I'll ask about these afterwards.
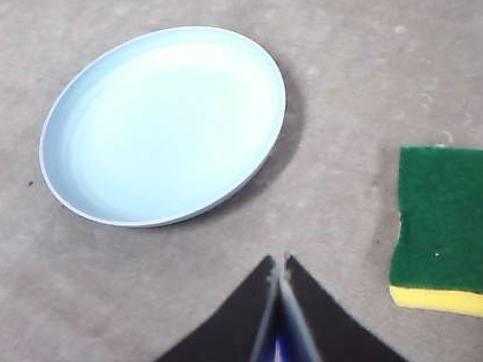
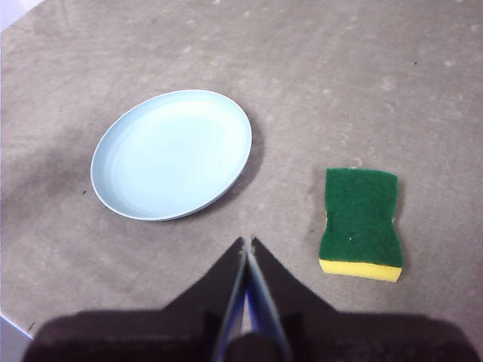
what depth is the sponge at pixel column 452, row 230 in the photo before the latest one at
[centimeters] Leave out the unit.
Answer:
30.3
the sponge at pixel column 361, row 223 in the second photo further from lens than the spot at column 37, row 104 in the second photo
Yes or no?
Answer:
no
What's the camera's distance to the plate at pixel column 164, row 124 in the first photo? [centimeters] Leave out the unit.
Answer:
43.7
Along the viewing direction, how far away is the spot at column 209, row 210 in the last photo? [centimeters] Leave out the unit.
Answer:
38.3
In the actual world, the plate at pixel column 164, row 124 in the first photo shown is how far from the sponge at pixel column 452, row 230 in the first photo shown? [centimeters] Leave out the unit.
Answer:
24.4
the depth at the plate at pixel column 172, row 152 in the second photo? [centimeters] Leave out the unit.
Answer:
43.5
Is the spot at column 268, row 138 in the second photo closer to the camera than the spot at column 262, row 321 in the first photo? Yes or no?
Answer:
no
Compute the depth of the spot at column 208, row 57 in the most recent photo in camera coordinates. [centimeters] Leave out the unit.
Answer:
54.4
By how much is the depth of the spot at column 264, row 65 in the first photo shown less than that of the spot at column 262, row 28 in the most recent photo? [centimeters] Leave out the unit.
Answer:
13.7
